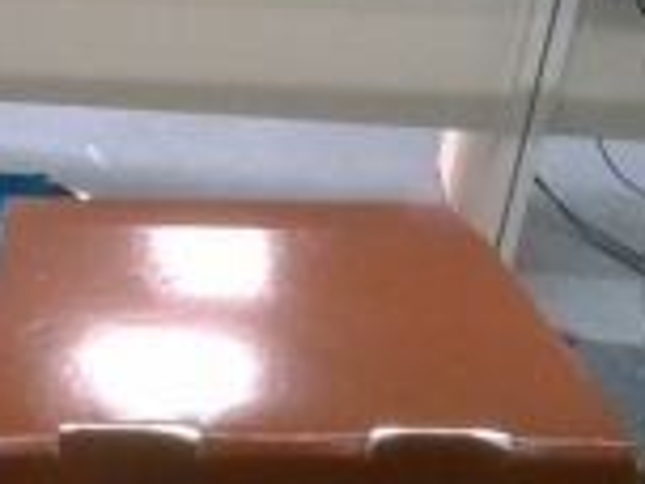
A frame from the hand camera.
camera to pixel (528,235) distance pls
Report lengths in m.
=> The depth is 1.85 m.
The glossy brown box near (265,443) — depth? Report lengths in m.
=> Depth: 0.07 m.
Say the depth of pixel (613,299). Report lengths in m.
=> 1.70 m from the camera.
